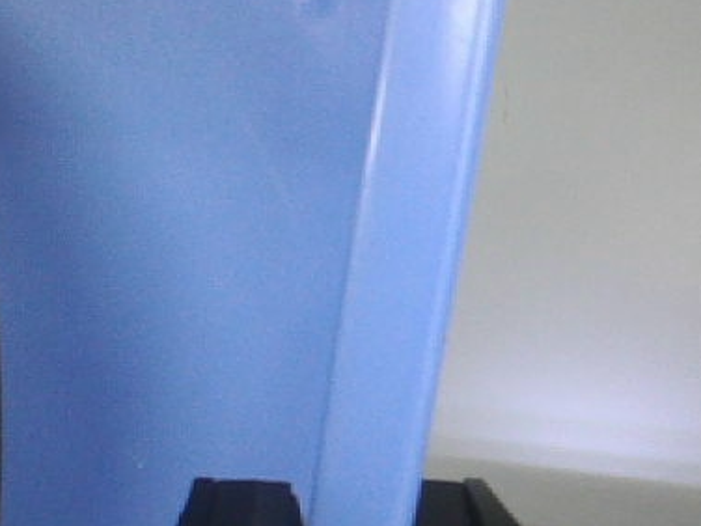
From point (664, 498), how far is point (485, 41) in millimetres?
1028

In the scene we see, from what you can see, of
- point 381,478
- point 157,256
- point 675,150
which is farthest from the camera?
point 675,150

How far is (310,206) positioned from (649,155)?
0.88m

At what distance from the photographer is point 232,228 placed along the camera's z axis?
160 millimetres

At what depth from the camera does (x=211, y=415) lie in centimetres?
16.2

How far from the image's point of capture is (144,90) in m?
0.16

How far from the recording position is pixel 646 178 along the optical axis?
3.175ft

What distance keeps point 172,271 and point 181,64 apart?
1.41 inches

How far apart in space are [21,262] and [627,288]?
2.892 ft

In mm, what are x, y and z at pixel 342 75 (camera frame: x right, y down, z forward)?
(-1, -32, 157)

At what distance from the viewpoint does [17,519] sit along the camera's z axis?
17.3cm

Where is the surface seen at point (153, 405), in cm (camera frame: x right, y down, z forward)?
(-3.6, 2.6, 16.8)

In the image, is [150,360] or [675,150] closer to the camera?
[150,360]

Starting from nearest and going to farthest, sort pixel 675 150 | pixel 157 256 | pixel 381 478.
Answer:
pixel 381 478
pixel 157 256
pixel 675 150

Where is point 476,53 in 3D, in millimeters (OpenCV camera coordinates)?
(14, -24, 107)

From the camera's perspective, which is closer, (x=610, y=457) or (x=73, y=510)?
(x=73, y=510)

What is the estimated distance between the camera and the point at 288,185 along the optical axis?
15.7 centimetres

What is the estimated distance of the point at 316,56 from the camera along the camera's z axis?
15.4 cm

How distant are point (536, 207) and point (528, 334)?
15.4 centimetres

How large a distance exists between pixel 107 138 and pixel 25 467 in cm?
6.4

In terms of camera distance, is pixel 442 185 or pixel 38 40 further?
pixel 38 40

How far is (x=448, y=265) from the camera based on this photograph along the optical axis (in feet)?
0.35

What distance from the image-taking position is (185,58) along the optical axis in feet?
0.52
